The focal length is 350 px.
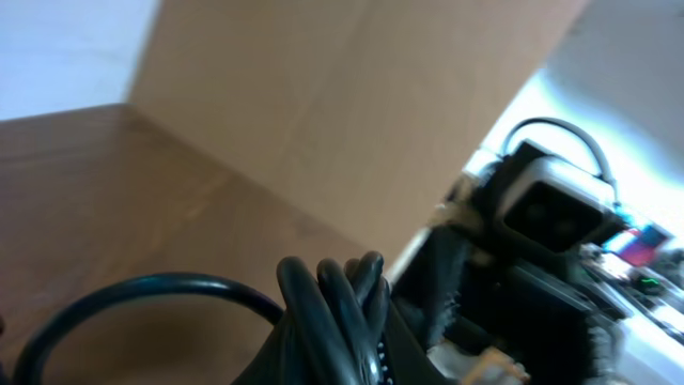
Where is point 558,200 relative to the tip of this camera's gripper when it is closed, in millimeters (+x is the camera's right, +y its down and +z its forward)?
(114, -30, 86)

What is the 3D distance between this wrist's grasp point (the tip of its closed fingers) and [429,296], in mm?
95

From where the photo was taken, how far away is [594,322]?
19.3cm

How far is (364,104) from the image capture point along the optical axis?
0.837m

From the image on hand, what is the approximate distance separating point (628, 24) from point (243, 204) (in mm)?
4364

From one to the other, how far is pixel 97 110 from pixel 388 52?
2.239ft

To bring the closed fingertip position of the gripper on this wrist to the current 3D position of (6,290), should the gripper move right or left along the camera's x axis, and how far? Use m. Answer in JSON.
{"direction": "left", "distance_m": 0.383}

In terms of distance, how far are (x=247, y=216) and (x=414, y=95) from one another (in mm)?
478

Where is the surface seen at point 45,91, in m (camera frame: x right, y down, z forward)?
(-0.561, -0.190, 0.644)

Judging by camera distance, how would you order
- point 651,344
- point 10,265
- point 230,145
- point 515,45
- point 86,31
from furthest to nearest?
1. point 230,145
2. point 515,45
3. point 86,31
4. point 10,265
5. point 651,344

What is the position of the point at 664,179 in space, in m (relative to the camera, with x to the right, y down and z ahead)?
(3.672, -0.157, 3.942)

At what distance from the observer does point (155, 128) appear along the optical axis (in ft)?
2.843

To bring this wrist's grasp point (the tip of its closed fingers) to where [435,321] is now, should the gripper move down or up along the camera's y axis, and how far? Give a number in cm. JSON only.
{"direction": "down", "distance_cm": 2.6}

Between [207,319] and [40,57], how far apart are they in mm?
544

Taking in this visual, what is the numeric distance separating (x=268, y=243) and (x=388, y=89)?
0.449 m

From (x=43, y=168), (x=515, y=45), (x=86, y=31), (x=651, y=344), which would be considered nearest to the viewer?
(x=651, y=344)

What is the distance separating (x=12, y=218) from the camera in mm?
464

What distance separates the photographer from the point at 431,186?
2.936ft

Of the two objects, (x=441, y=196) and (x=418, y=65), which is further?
(x=441, y=196)

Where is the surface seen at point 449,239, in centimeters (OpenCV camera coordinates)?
(6.3, 2.8, 20.8)

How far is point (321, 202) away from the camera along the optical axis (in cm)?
92.6

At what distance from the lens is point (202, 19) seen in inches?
31.60

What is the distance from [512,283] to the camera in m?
0.208

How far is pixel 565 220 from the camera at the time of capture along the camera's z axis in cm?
18.6

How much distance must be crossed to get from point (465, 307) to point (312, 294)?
183mm

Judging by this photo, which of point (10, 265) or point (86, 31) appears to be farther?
point (86, 31)

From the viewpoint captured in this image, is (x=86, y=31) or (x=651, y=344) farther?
(x=86, y=31)
